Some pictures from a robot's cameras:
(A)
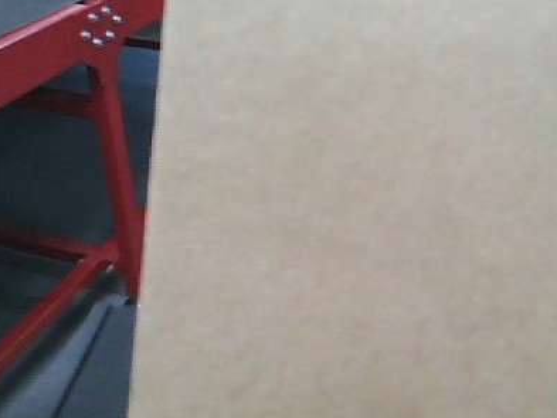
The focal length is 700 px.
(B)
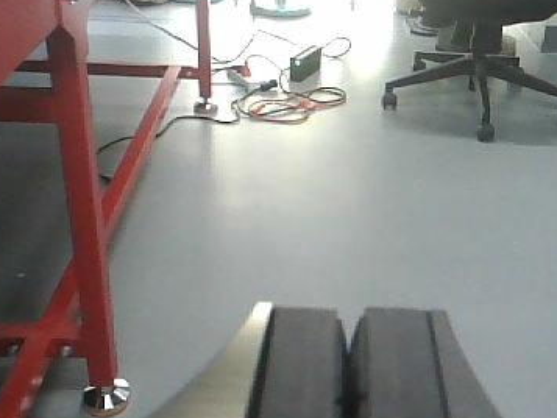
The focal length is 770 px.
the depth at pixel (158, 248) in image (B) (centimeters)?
176.8

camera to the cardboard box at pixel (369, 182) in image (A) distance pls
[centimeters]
7.7

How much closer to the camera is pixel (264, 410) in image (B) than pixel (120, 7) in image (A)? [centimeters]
95.0

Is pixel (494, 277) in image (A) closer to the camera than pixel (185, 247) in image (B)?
yes

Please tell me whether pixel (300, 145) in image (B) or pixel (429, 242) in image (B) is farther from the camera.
pixel (300, 145) in image (B)

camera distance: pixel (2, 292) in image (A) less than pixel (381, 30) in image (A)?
no

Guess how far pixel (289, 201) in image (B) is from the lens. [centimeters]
204.1

